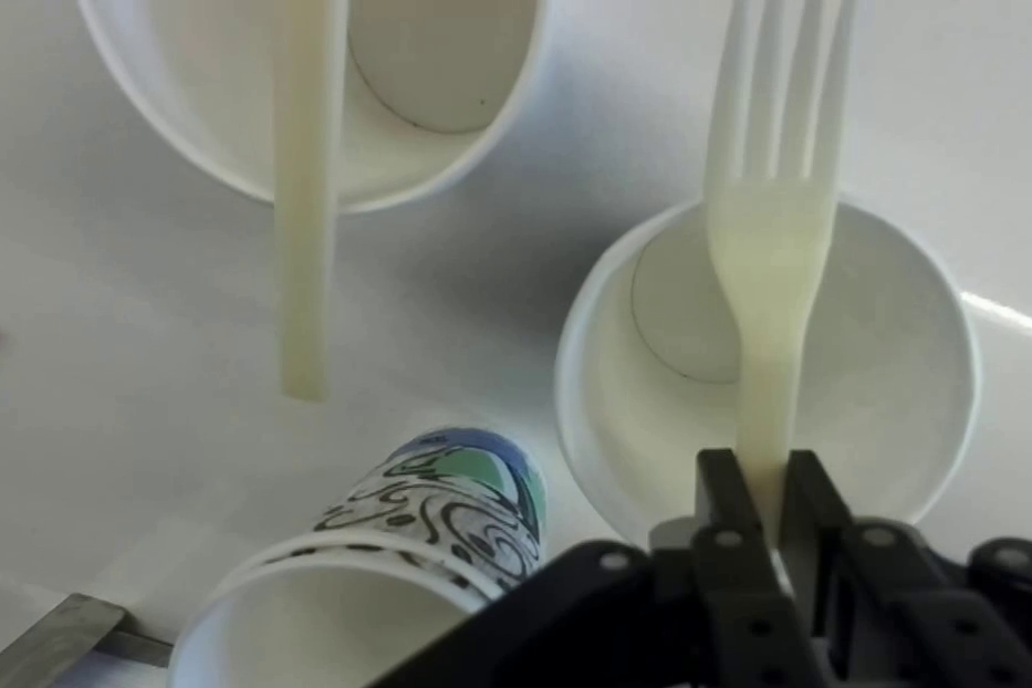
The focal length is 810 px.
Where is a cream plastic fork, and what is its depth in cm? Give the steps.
Location: (774, 150)
Endpoints: (714, 264), (821, 273)
Apparent size = sqrt((821 - 714)^2 + (273 - 264)^2) = 107 px
True size: about 1.9 cm
Depth = focal length * true size / apparent size = 810 * 1.9 / 107 = 14.4 cm
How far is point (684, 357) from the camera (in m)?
0.271
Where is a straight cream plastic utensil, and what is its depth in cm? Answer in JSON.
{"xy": [318, 97], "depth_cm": 14.5}
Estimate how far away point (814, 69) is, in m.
0.135
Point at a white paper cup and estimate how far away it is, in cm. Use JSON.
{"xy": [863, 330], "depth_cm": 17.5}
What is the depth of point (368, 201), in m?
0.157
